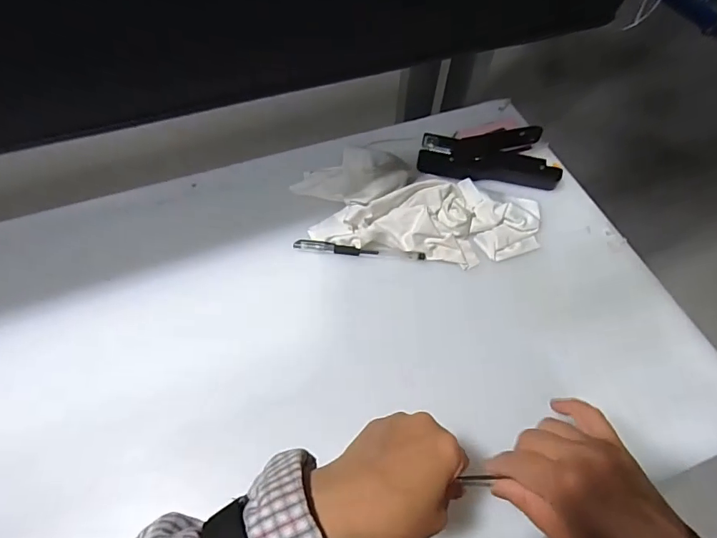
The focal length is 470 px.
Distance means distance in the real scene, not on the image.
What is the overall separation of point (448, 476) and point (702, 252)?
215.5cm

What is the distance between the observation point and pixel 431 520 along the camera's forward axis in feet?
0.893

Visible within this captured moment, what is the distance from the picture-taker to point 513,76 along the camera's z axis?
204.6cm

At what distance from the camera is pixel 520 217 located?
1.787 feet

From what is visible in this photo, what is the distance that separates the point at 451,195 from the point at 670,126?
2045 mm

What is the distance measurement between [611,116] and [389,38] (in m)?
1.882

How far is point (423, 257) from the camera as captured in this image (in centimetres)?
52.9

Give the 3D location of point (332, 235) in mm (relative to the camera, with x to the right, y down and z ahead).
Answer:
(-30, -38, 535)

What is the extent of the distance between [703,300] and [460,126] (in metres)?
1.706

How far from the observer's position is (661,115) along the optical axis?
201.5 centimetres

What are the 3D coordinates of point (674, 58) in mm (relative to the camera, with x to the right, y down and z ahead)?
(1297, -864, 1908)

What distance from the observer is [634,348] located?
0.477m

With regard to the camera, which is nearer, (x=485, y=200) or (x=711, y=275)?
(x=485, y=200)

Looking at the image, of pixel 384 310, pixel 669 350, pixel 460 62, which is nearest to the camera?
pixel 669 350

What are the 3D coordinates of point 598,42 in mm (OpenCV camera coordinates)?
(992, -934, 1919)

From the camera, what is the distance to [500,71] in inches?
80.56

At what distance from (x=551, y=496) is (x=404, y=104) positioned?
1.282 m

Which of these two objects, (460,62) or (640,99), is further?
(640,99)

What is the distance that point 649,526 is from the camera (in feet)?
0.858

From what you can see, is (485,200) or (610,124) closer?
(485,200)

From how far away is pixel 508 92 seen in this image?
81.16 inches

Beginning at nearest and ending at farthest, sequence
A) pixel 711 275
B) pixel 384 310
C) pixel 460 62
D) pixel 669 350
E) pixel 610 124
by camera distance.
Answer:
pixel 669 350, pixel 384 310, pixel 460 62, pixel 711 275, pixel 610 124

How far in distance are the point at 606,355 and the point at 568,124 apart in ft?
6.201
